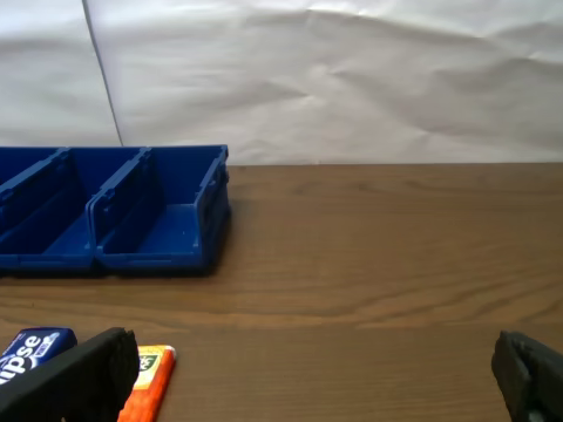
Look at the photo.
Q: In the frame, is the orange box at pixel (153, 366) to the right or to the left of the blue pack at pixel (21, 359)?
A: Right
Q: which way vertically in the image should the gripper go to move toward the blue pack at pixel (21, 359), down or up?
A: Down
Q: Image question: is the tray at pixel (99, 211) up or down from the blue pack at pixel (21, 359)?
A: Up
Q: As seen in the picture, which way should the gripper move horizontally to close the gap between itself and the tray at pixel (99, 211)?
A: Left
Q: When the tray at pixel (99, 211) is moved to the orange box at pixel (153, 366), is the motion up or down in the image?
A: Down
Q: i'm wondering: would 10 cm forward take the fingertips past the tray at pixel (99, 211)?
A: No
